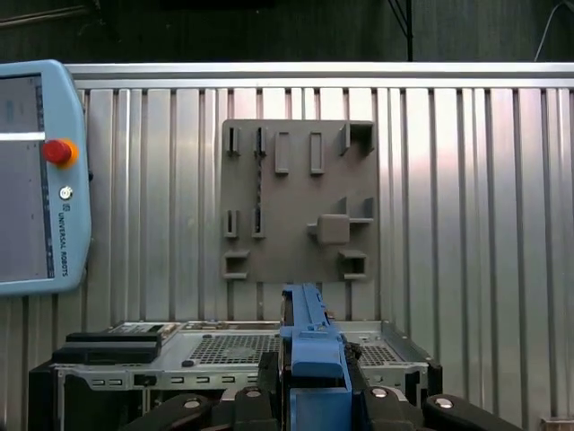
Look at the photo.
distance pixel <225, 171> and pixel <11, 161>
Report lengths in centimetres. 27.0 centimeters
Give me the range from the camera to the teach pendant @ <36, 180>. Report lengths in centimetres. 44.5 centimeters
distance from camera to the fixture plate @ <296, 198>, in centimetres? 47.4 centimeters
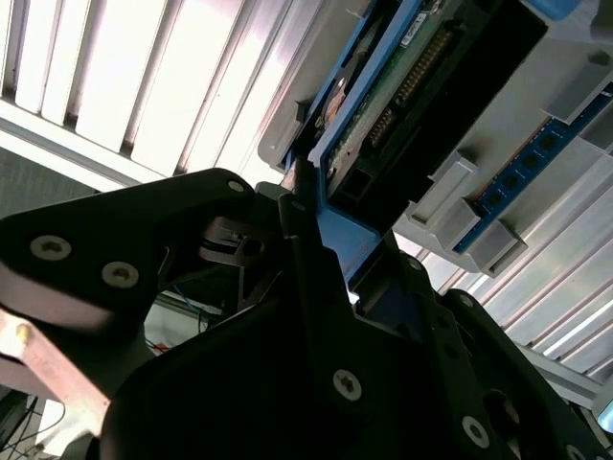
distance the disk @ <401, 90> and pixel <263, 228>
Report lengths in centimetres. 5.4 centimeters
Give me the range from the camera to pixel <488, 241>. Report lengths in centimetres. 28.5 centimeters
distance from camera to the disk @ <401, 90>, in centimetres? 10.3 centimeters
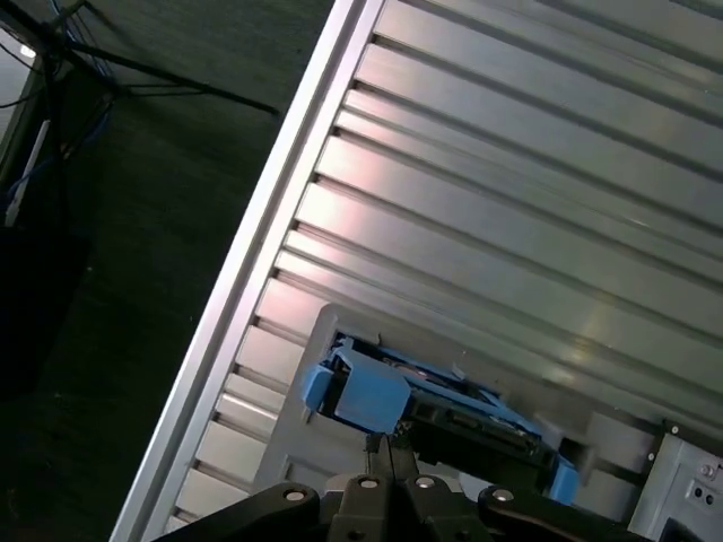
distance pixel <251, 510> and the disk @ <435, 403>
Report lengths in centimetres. 10.7 centimeters
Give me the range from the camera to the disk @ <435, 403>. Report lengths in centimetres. 18.8 centimeters
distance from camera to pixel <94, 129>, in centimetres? 113.0 centimeters
